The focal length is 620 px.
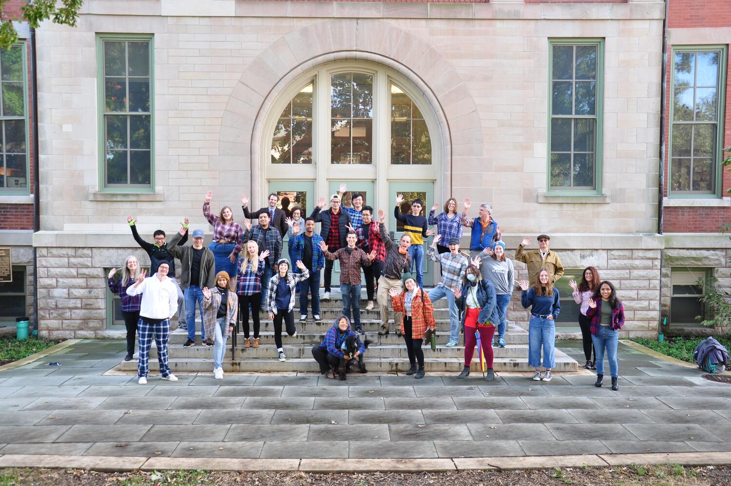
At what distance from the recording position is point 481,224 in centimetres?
1223

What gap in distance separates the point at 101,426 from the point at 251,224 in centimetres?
604

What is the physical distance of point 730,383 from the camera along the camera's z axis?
34.0 feet

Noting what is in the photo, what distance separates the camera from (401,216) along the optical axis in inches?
498

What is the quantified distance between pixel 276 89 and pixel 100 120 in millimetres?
3959

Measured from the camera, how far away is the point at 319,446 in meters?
7.35

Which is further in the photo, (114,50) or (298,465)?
(114,50)

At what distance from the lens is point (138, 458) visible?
6.91 metres

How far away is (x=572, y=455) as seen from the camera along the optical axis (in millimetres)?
7090

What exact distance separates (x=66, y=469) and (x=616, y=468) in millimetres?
5967

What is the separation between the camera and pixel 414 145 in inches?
575

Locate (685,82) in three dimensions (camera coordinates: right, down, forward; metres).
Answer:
(7.30, -3.65, 14.13)

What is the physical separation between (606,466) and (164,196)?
10.4 metres

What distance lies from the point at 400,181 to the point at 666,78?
6.38m

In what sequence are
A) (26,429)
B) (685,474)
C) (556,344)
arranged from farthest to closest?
(556,344) → (26,429) → (685,474)

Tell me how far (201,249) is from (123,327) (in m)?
3.80

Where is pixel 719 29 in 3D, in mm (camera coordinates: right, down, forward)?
(7889, -4768, 13836)

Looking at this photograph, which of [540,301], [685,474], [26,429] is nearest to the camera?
[685,474]

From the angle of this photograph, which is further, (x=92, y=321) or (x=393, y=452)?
(x=92, y=321)

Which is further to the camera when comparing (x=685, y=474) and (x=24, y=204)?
(x=24, y=204)

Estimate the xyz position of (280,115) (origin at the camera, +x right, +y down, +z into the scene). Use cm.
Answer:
(-197, -298, 1448)

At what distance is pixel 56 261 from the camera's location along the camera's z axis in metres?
13.5

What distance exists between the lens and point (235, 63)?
13617 millimetres
